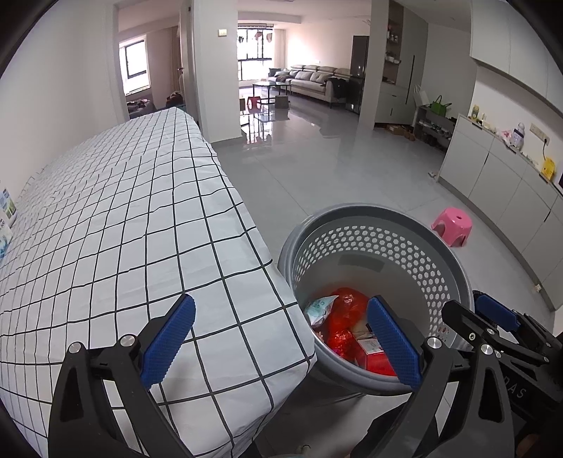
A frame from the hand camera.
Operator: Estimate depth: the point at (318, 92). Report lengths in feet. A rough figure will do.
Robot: 13 ft.
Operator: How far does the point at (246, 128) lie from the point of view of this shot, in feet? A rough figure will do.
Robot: 9 ft.
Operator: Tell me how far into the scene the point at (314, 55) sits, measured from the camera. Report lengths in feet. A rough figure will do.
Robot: 13 ft.
